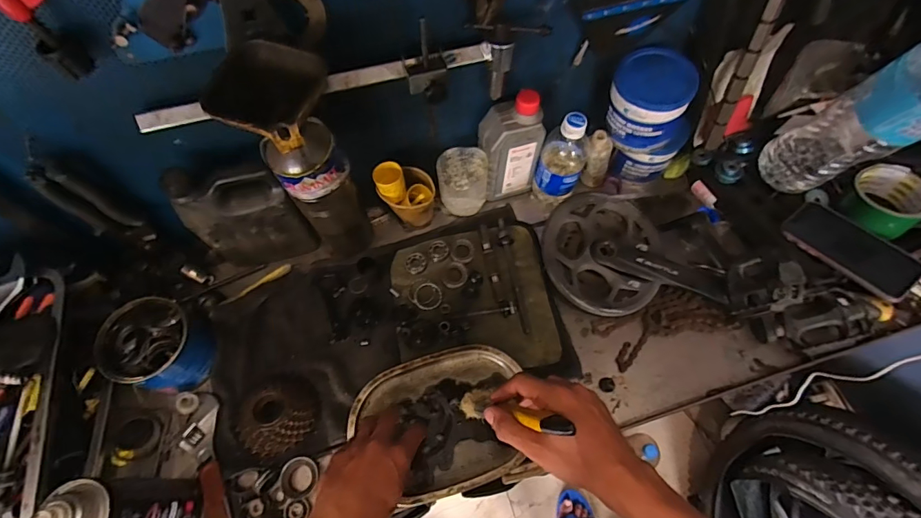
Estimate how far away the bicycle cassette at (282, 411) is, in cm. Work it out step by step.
Edge pixels: (240, 442), (315, 387)
Real span ≈ 11.4 cm
Span in pixels = √((315 − 240)² + (442 − 387)²) = 93 px
Focal length ≈ 440 px
Distance = focal length × real span / span in pixels = 440 × 11.4 / 93 = 53.9 cm
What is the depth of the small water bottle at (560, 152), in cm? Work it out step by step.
Edge pixels: (581, 112), (545, 203)
Real span ≈ 14.0 cm
Span in pixels = √((581 − 545)² + (203 − 112)²) = 98 px
Distance = focal length × real span / span in pixels = 440 × 14.0 / 98 = 62.9 cm
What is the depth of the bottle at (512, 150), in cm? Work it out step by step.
Edge pixels: (505, 101), (519, 194)
Real span ≈ 13.3 cm
Span in pixels = √((519 − 505)² + (194 − 101)²) = 94 px
Distance = focal length × real span / span in pixels = 440 × 13.3 / 94 = 62.3 cm
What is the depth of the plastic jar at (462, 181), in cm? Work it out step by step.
Edge pixels: (462, 146), (462, 216)
Real span ≈ 10.3 cm
Span in pixels = 216 − 146 = 70 px
Distance = focal length × real span / span in pixels = 440 × 10.3 / 70 = 64.7 cm
